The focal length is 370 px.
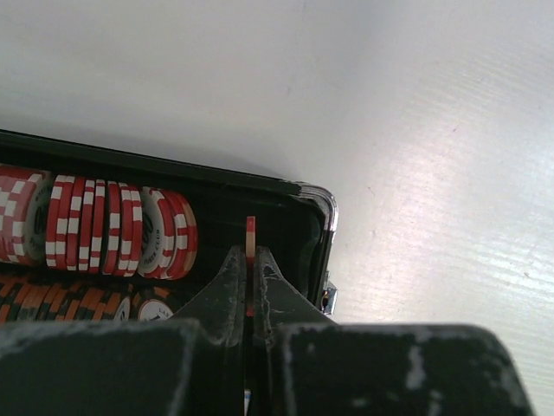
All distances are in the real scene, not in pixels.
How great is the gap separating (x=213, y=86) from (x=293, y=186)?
6.6 cm

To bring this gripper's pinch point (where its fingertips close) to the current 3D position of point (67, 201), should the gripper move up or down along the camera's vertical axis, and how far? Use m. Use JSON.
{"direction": "up", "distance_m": 0.021}

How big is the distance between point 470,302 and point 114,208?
20.5 cm

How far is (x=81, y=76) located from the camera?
0.553ft

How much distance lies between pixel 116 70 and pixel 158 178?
6.1cm

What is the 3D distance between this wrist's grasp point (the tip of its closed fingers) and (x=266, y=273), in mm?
39

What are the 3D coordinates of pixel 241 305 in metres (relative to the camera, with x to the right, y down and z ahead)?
(-0.009, 0.023, 0.087)

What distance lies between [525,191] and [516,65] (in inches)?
2.78

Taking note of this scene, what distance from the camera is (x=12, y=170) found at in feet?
0.452

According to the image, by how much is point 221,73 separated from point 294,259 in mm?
96

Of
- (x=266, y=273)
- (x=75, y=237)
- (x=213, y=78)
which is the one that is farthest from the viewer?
(x=213, y=78)

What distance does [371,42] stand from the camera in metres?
0.192

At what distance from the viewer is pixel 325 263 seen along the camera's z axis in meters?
0.168

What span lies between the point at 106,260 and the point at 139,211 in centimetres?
2.3

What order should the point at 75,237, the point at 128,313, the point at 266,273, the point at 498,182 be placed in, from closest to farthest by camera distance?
the point at 266,273
the point at 75,237
the point at 128,313
the point at 498,182

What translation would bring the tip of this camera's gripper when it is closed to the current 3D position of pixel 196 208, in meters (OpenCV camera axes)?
(-0.028, -0.018, 0.025)

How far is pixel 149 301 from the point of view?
165 mm

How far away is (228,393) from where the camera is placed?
0.190 ft

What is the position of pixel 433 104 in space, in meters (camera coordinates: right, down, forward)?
(0.083, -0.055, 0.203)

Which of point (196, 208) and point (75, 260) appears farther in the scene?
point (196, 208)

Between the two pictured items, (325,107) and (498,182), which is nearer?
(325,107)

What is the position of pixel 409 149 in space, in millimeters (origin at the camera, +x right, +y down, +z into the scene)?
(71, -31, 205)

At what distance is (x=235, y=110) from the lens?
0.605 ft

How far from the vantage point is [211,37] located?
0.580ft

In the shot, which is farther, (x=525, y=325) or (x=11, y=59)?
(x=525, y=325)

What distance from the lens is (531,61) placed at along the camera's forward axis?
21.0cm

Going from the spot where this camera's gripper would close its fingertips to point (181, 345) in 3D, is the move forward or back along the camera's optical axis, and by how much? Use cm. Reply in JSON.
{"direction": "back", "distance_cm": 11.6}
